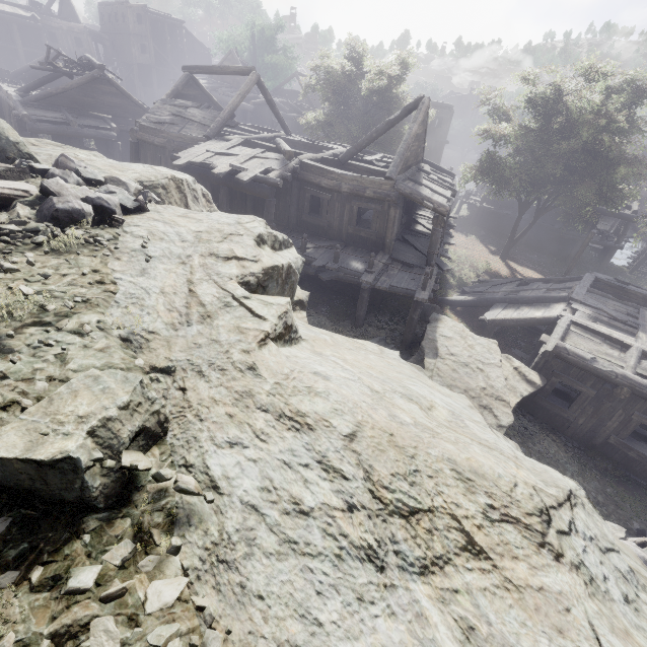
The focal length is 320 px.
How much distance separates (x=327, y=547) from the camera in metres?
1.90

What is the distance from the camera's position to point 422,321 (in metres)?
16.1

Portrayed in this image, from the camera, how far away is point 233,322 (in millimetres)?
3582

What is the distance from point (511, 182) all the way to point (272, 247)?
21726 millimetres

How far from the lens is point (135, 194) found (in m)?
6.61

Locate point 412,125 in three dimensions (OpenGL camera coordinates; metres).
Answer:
(3.93, 8.80, -14.38)

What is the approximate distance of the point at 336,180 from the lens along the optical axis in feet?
46.8

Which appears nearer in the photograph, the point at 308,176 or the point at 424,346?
the point at 424,346

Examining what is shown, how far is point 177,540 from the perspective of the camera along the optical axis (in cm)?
185

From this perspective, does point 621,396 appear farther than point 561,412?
No

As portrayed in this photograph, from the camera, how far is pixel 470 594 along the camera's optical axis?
1.84 metres

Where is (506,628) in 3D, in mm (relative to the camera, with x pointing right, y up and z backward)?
(975, -1623, -1731)

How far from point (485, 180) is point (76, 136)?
28.2m

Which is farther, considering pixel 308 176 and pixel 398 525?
pixel 308 176

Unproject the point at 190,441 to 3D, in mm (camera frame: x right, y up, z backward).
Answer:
(-969, -857, -2358)

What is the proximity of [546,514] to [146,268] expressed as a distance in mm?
4736

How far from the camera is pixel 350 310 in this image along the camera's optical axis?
50.9 feet

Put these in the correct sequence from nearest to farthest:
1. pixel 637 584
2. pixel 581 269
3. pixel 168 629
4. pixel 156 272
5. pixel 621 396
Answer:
pixel 168 629
pixel 637 584
pixel 156 272
pixel 621 396
pixel 581 269

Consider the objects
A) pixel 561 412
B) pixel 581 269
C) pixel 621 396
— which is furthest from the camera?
pixel 581 269

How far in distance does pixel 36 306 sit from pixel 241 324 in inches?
74.6

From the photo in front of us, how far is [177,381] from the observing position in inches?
114

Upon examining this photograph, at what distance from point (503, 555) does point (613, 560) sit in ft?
3.64

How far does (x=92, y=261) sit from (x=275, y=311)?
2417mm
